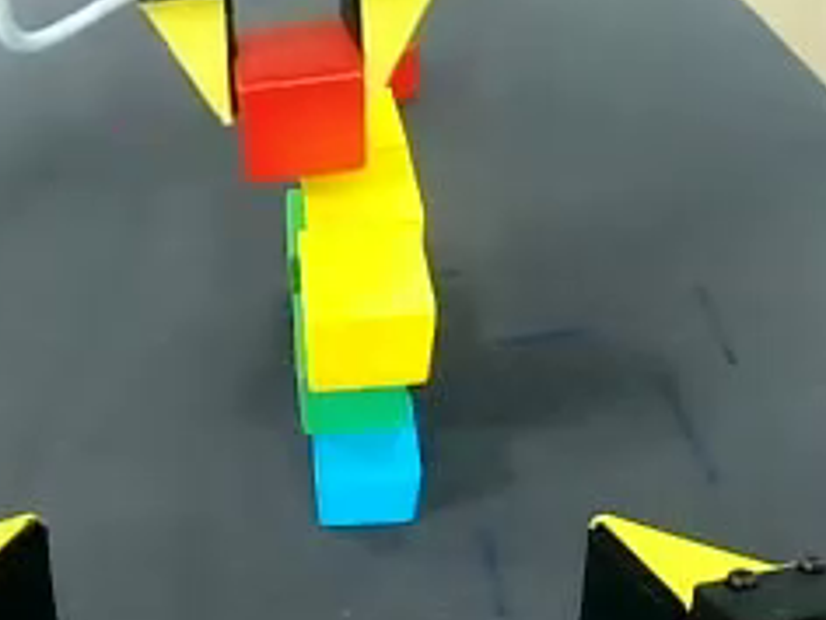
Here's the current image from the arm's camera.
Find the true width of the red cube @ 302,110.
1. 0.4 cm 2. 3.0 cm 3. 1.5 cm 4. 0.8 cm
2
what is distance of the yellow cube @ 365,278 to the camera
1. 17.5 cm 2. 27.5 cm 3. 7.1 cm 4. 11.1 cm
1
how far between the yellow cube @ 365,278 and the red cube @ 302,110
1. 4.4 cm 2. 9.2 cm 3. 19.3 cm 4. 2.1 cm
1
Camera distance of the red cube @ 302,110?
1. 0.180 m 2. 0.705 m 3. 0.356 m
1
